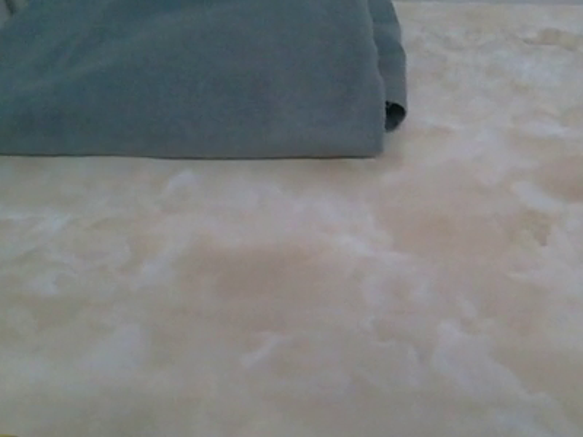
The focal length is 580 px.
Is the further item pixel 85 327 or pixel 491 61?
pixel 491 61

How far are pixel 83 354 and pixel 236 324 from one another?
53 millimetres

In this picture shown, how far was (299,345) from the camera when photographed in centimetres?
19.0

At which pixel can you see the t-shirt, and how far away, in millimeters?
[177, 53], 282 millimeters

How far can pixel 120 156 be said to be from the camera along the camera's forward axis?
0.282 meters

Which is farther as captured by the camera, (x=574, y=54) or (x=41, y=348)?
(x=574, y=54)

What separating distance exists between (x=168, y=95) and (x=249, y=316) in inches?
4.72

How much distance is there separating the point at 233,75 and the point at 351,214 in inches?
3.46

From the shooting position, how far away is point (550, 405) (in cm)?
16.7

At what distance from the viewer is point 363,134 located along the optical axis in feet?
0.841

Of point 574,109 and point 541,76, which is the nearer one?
point 574,109

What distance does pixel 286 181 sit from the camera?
0.260 meters

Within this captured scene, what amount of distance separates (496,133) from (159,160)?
0.535 feet

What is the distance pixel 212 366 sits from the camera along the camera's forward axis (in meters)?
0.186

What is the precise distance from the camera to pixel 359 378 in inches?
7.06

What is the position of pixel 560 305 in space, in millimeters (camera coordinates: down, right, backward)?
(30, 95, -196)

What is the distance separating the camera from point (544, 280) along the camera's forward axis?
0.673 feet

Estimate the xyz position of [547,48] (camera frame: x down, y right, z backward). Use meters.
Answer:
(-0.101, 0.153, -0.345)
